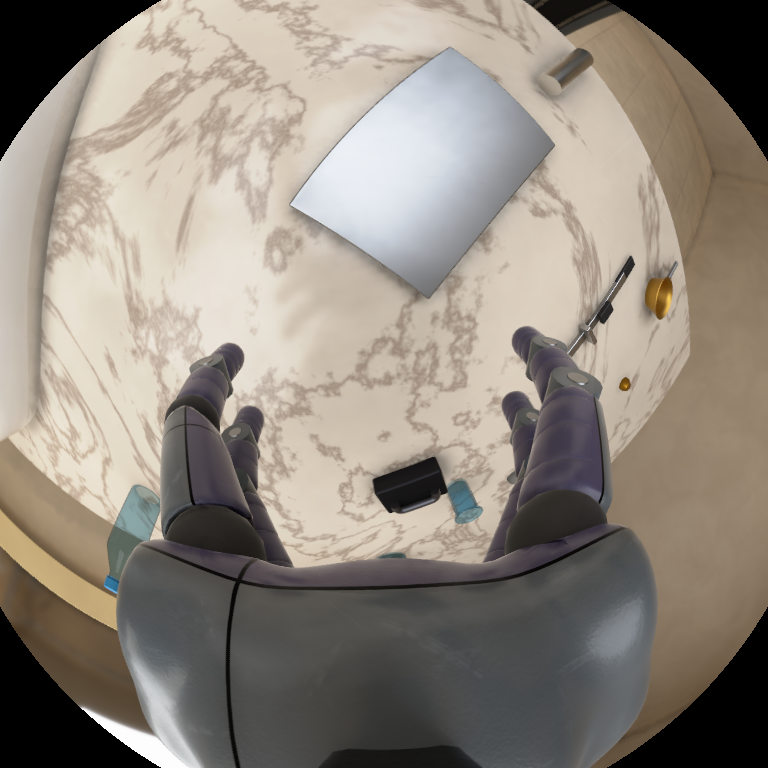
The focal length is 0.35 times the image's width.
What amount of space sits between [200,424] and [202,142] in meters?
0.239

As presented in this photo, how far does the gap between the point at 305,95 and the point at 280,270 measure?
0.527ft

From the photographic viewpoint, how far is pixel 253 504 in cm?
9.4

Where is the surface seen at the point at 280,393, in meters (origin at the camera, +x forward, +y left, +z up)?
(0.254, 0.104, -0.010)

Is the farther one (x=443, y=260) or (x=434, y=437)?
(x=434, y=437)

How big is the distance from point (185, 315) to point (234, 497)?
22.8cm

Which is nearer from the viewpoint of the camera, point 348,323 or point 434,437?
point 348,323

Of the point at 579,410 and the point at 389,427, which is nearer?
the point at 579,410

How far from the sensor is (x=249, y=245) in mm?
179

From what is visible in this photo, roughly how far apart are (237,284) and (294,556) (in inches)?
19.92

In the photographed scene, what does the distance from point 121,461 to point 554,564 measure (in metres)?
0.507

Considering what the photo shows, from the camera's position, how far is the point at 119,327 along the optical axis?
0.179 meters

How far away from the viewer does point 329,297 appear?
21.5 cm

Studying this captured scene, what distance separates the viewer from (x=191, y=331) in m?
0.204

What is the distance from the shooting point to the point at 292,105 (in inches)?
4.74

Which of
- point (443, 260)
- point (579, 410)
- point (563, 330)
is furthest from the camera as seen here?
point (563, 330)

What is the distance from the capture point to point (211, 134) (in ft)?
0.384

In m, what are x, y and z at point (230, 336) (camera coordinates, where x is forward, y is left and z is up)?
(0.215, 0.141, 0.044)

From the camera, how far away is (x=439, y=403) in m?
0.293

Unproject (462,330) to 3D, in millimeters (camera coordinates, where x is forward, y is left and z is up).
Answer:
(251, -77, 52)

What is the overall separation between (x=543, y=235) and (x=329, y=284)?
0.715 feet

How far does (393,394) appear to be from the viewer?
277mm

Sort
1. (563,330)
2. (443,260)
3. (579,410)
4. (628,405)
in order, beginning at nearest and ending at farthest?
1. (579,410)
2. (443,260)
3. (563,330)
4. (628,405)
